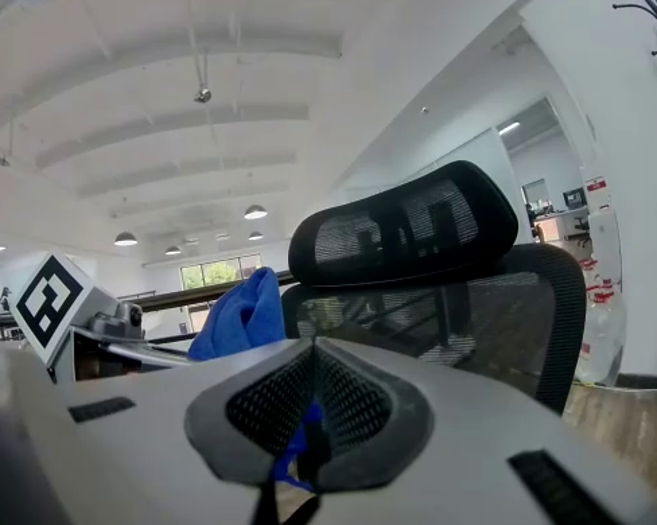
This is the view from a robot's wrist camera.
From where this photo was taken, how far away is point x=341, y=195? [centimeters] Roughly 395.8 centimeters.
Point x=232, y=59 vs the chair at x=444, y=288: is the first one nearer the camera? No.
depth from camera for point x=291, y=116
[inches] 122.2 inches or so.
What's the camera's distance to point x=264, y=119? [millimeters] 2940 millimeters or so.
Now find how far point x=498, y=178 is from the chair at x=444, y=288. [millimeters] roughly 3444 millimeters
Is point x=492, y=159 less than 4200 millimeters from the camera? Yes.
